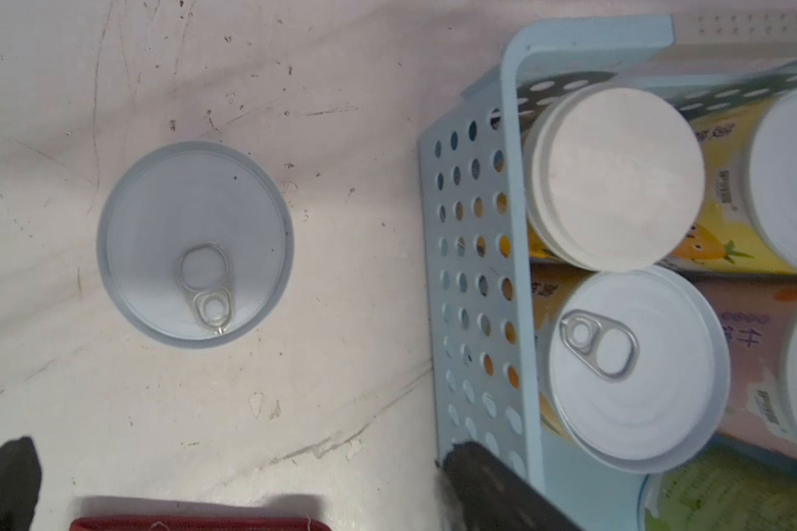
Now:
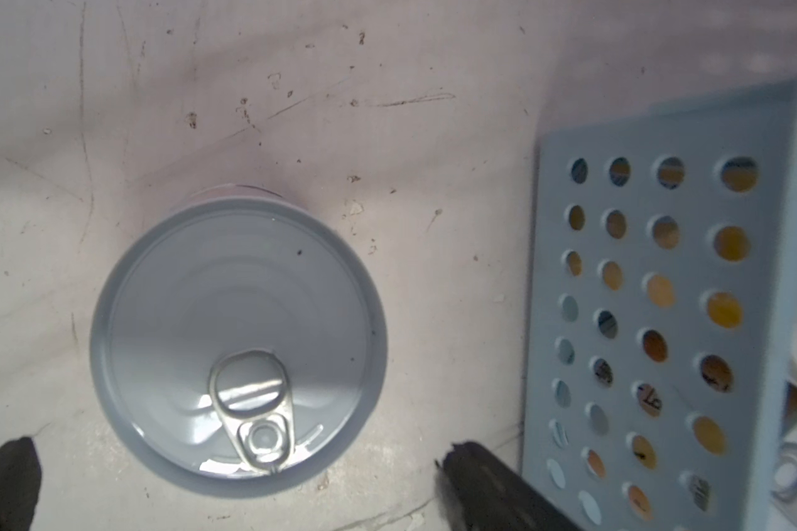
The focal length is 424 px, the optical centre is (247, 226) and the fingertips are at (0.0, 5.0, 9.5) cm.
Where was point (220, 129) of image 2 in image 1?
[192, 131]
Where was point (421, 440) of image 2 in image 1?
[353, 373]
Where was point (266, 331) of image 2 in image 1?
[213, 230]
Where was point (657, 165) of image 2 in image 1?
[467, 129]
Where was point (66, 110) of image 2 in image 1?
[83, 119]
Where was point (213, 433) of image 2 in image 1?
[179, 306]
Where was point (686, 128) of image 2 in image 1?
[474, 101]
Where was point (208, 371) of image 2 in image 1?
[175, 259]
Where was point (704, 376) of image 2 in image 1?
[501, 252]
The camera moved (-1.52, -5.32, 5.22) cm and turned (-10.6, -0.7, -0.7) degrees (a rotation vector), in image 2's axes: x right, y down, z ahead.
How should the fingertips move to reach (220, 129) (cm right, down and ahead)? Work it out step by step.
Match in image 1: (192, 131)
Lens distortion: small
Corrected for the turn = (192, 131) rotated by (10.6, 0.7, 0.7) degrees = (196, 44)
Parallax in y = 44 - 129 = -85 px
Pixels from centre = 44 - 226 = -182 px
Depth = (focal length · move down - pixels from centre · move ahead) / parallax = (424 · (-5.32) - (-182) · 5.22) / (-85) = (-2255.68 - (-950.04)) / (-85) = -1305.64 / (-85) = 15.4 cm
Right of the camera ≈ -1.0 cm
Down from the camera ≈ -3.3 cm
From the fingertips = (right, down, depth) - fingertips = (-1.0, -3.3, 15.4) - (0.0, 5.0, 9.5) = (-1.0, -8.3, 5.9) cm
Between the fingers? no
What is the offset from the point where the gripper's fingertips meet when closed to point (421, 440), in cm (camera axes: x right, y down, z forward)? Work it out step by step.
Match in image 1: (353, 373)
Lens distortion: small
Corrected for the turn = (353, 373) rotated by (10.6, 0.7, 0.7) degrees = (352, 291)
Parallax in y = 291 - 440 = -149 px
Pixels from centre = 291 - 226 = 65 px
Depth = (focal length · move down - pixels from centre · move ahead) / parallax = (424 · (-5.32) - 65 · 5.22) / (-149) = (-2255.68 - 339.3) / (-149) = -2594.98 / (-149) = 17.4 cm
Right of the camera ≈ 7.2 cm
Down from the camera ≈ 8.2 cm
From the fingertips = (right, down, depth) - fingertips = (7.2, 8.2, 17.4) - (0.0, 5.0, 9.5) = (7.2, 3.2, 7.9) cm
Between the fingers? no
